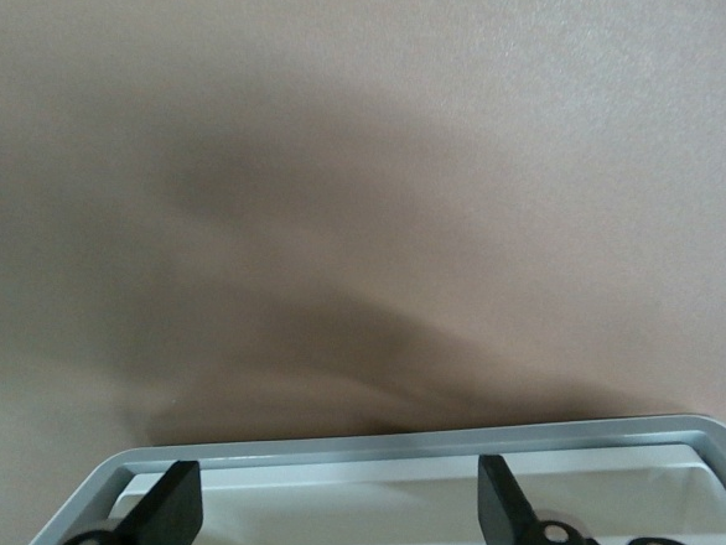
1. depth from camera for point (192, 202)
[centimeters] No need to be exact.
about 19 cm
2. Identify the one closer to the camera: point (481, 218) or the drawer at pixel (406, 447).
point (481, 218)
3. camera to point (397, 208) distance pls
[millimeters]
about 183 mm
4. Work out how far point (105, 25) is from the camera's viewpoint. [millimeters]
about 170 mm
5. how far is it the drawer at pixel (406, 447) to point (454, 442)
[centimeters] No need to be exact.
about 2 cm
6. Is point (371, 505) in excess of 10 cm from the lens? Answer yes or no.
yes
